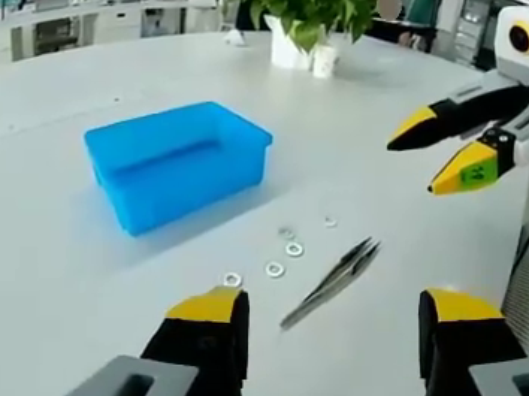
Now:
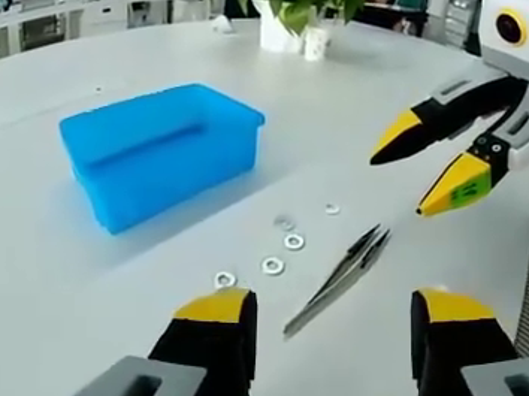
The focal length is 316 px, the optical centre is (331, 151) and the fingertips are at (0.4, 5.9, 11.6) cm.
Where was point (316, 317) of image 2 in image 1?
[311, 313]
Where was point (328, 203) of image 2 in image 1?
[326, 217]
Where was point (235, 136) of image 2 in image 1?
[245, 154]
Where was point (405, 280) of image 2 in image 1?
[392, 287]
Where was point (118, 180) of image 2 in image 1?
[139, 188]
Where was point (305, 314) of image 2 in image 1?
[301, 310]
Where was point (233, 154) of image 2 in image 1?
[243, 170]
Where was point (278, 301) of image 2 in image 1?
[277, 301]
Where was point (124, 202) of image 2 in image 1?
[144, 209]
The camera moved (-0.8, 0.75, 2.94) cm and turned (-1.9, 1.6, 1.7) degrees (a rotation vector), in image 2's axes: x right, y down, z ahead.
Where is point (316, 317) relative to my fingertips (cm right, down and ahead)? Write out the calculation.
In image 1: (311, 313)
Lens distortion: too large to triangulate
Depth ~ 17.2 cm
Right of the camera ~ -0.9 cm
Down from the camera ~ 10.0 cm
Offset = (right, down, depth) - fingertips = (-0.9, 10.0, 17.2) - (0.4, 5.9, 11.6) = (-1.3, 4.1, 5.6) cm
Would the fingertips close on that exact spot? no
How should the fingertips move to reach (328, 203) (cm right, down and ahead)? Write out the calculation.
In image 1: (326, 217)
Lens distortion: small
Corrected for the turn = (326, 217) rotated by (1.9, -1.6, -1.7) degrees = (319, 206)
Shift in x = 319 - 328 = -9 px, too small to triangulate
Depth ~ 27.0 cm
Right of the camera = (x - centre x) * depth / focal length = (328 - 331) * 27.0 / 316 = -0.3 cm
Down from the camera = (y - centre y) * depth / focal length = (203 - 151) * 27.0 / 316 = 4.4 cm
Offset = (right, down, depth) - fingertips = (-0.3, 4.4, 27.0) - (0.4, 5.9, 11.6) = (-0.7, -1.5, 15.4) cm
Would the fingertips close on that exact spot? no
